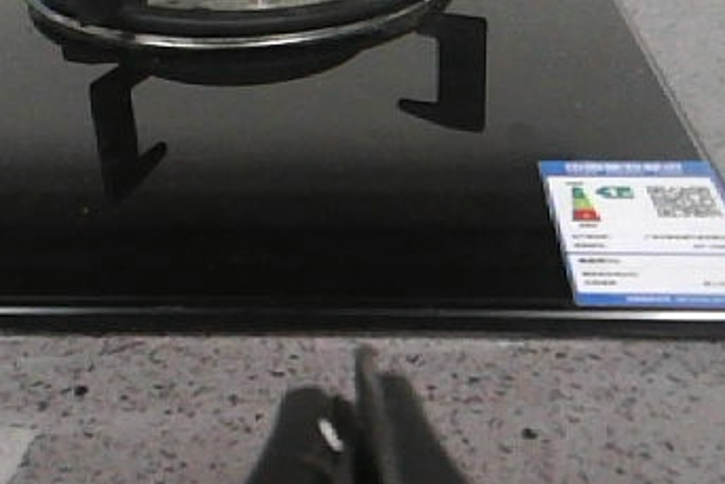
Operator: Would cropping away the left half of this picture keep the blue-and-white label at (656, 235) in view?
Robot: yes
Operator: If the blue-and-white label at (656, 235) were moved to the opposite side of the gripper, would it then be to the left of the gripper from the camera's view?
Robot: yes
